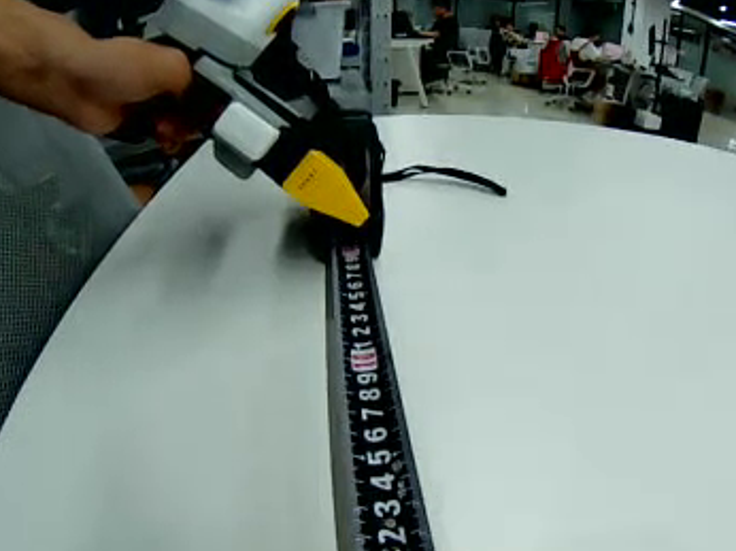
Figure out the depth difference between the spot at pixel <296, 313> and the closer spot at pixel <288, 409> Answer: about 5.7cm
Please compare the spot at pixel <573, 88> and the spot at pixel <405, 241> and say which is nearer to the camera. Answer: the spot at pixel <405, 241>
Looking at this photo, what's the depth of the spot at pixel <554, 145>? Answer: about 52.7cm
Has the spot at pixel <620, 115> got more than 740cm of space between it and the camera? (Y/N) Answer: N
